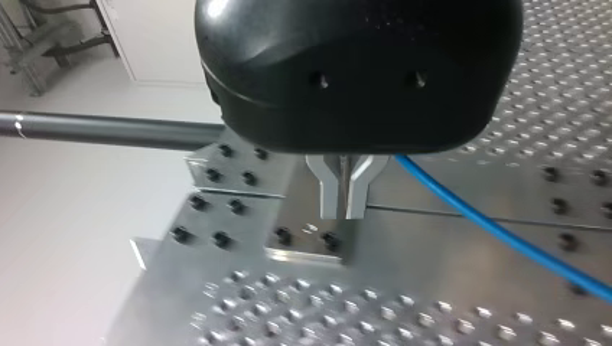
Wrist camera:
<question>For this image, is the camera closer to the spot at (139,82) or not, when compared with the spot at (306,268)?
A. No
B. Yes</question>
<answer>A</answer>
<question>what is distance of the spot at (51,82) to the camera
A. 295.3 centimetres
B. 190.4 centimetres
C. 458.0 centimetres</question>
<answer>B</answer>
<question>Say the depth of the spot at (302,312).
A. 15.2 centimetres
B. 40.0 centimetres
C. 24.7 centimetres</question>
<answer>C</answer>
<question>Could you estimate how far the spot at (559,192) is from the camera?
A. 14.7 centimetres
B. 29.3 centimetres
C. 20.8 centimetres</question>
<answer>B</answer>
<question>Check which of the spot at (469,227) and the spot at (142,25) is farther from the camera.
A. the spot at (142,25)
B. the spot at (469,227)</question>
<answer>A</answer>
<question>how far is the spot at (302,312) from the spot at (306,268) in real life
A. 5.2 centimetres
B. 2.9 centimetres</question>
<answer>B</answer>
